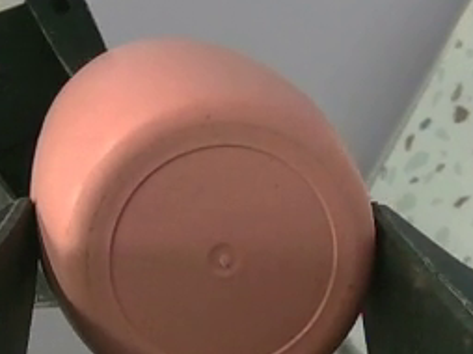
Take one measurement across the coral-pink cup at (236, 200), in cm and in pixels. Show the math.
Real size ≈ 5.3 cm
Opposite edges: (57, 290), (343, 147)
Apparent size = √((343 - 57)² + (290 - 147)²) = 320 px
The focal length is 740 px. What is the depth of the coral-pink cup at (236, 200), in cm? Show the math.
Depth = focal length · real size / apparent size = 740 · 5.3 / 320 = 12.3 cm
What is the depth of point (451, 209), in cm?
65.9
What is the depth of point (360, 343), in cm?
69.9
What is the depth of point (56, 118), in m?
0.14
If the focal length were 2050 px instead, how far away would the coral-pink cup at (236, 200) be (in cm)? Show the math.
Depth = focal length · real size / apparent size = 2050 · 5.3 / 320 = 34.0 cm
